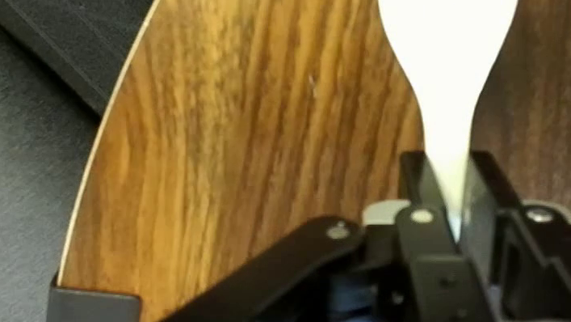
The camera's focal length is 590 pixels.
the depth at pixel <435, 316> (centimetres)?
8.9

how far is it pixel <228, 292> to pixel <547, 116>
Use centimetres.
12.8

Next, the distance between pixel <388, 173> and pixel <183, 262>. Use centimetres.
7.1

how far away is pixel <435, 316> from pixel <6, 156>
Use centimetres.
89.7

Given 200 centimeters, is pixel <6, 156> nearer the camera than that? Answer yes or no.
yes

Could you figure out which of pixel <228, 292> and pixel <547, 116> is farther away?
pixel <547, 116>

